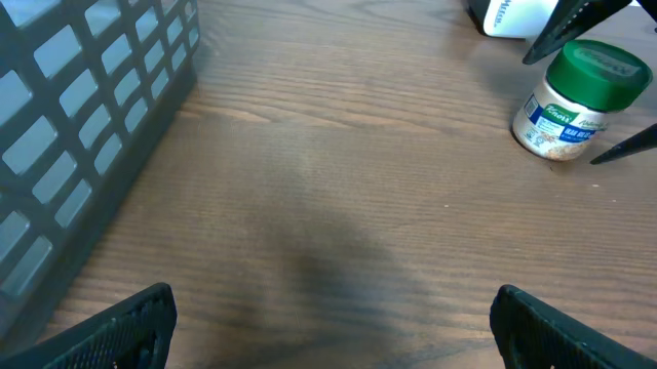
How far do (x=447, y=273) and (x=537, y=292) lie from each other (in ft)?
0.202

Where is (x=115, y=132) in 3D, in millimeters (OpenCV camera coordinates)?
(-128, -31, 197)

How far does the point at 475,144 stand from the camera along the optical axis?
306 millimetres

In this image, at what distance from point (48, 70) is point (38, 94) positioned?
0.012 m

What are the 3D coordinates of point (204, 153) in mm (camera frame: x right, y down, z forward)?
(-102, -26, 270)

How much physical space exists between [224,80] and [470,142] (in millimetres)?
245

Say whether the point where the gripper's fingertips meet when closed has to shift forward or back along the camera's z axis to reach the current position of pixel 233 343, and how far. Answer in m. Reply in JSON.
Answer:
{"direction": "forward", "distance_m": 0.092}

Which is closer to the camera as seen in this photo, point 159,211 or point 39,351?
point 39,351

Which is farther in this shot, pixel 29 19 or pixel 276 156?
pixel 276 156

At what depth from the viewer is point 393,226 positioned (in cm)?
24.4

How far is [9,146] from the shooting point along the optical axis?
12.7 cm

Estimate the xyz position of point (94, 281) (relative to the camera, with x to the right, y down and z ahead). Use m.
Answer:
(-0.143, 0.059, 0.201)

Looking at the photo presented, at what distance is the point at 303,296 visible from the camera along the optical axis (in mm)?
207

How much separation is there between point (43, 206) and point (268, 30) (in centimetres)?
31.9

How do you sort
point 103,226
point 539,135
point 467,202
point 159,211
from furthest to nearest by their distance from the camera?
point 539,135
point 467,202
point 159,211
point 103,226

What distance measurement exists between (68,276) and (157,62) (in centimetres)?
14.8

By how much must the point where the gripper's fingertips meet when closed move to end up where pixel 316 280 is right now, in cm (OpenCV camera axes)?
(-0.8, 2.8, 11.9)

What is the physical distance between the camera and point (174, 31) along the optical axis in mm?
246

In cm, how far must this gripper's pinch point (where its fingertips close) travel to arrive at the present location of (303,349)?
11.2

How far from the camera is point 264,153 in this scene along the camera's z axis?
27.6 cm

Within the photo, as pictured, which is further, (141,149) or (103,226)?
(141,149)

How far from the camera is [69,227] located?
0.557ft

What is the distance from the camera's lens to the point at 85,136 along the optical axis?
16.9 cm

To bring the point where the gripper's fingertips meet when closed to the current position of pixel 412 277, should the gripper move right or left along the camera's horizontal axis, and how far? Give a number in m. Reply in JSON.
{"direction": "right", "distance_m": 0.055}

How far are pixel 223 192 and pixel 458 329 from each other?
18.5 cm

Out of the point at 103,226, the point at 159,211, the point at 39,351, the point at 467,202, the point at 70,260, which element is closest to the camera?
the point at 39,351

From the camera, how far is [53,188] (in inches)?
6.07
